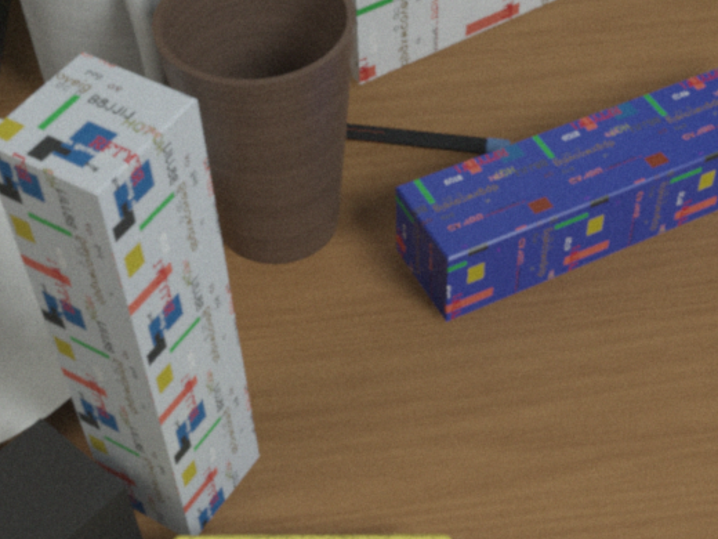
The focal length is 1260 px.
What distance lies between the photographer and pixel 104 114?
0.338 m

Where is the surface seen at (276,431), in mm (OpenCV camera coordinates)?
(-31, 62, 483)

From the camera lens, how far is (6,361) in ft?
1.655

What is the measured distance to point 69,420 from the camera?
0.490 meters

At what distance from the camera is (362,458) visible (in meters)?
0.474

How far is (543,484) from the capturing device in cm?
46.3

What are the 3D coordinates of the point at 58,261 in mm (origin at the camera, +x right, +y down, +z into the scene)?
(-83, -2, 357)

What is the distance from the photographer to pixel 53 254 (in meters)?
0.356

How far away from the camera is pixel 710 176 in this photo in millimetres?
528

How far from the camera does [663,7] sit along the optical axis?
645 millimetres

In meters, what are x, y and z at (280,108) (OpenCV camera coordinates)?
(-0.028, -0.058, 0.461)

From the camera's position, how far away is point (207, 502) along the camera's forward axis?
0.450m
